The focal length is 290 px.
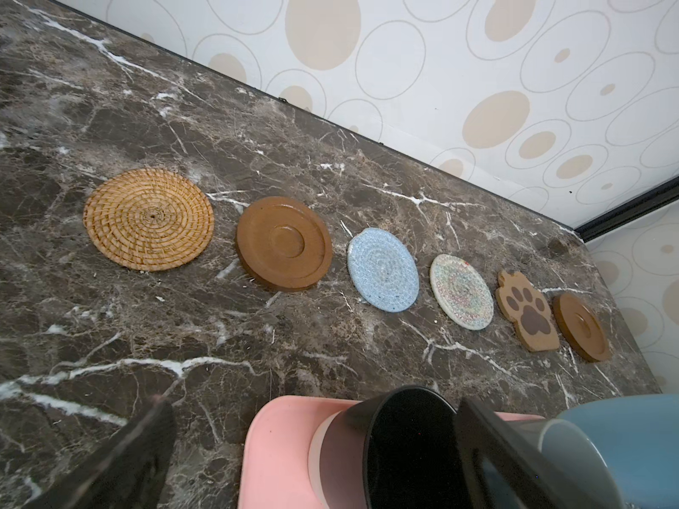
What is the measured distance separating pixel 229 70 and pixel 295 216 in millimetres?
269

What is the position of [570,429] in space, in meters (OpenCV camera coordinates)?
(0.168, 0.120, 0.224)

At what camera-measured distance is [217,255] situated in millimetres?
275

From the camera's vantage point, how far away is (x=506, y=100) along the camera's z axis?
0.502m

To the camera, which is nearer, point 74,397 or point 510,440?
point 510,440

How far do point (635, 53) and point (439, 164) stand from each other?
11.42 inches

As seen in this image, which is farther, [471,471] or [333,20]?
[333,20]

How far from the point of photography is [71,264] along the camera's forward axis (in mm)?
214

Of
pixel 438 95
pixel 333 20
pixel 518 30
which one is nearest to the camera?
pixel 333 20

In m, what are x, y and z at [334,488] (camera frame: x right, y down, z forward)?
(-0.004, 0.140, 0.183)

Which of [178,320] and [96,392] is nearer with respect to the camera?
[96,392]

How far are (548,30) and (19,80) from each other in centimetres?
64.2

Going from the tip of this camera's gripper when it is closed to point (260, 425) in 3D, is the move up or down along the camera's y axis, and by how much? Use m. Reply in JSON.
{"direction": "down", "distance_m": 0.074}

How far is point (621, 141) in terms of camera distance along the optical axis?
1.886 ft

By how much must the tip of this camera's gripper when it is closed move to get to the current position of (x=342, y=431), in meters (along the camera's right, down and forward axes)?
(0.010, 0.059, 0.097)

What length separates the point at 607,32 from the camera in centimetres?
43.0

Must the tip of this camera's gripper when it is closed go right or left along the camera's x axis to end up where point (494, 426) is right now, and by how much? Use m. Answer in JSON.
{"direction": "right", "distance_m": 0.050}

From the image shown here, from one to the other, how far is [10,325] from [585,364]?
0.697 meters

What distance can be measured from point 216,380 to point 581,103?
0.667m

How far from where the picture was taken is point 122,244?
0.233 metres

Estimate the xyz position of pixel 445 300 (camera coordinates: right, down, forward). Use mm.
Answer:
(138, 57, 390)

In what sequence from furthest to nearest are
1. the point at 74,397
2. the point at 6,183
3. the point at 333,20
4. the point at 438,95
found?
the point at 438,95 → the point at 333,20 → the point at 6,183 → the point at 74,397

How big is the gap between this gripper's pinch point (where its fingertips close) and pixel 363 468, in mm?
83

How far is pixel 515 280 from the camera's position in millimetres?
490

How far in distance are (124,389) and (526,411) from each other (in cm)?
43.9

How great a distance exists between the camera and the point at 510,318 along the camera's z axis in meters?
0.442

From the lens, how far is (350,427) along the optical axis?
185 mm
